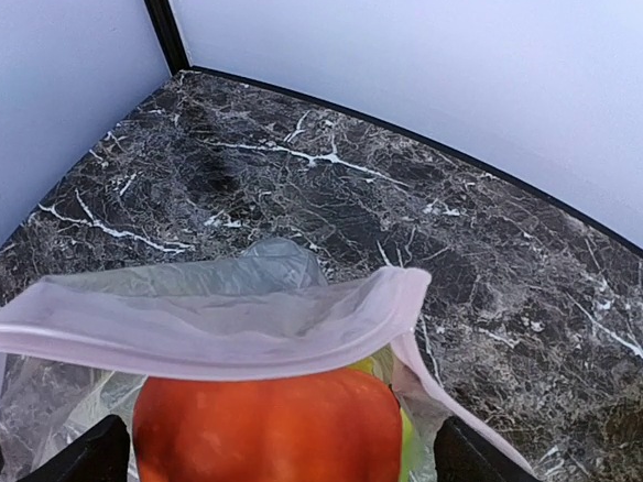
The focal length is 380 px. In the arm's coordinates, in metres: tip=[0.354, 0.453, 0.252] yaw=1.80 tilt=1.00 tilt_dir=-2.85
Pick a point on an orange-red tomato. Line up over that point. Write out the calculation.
Orange-red tomato: at (309, 444)
Spot straight below the gripper: (283, 442)
Offset right in the picture ≈ 0.008 m
Offset up in the picture ≈ -0.001 m
Picture right, in the arm's axes = (cos(yaw), sin(yaw)) = (cos(1.80), sin(1.80)) = (-0.227, 0.974)
Picture up, in the arm's axes = (-sin(yaw), cos(yaw)) = (-0.974, -0.227)
Move = offset right × picture right + offset up × picture up = 0.008 × (-0.227, 0.974) + (-0.001) × (-0.974, -0.227) = (-0.001, 0.008) m
Goal = tip + move = (0.354, 0.453) + (-0.001, 0.008) = (0.353, 0.461) m
Distance to move = √((-0.001)² + 0.008²) = 0.008 m
Lined up already (within 0.02 m)? 0.008 < 0.02, so yes
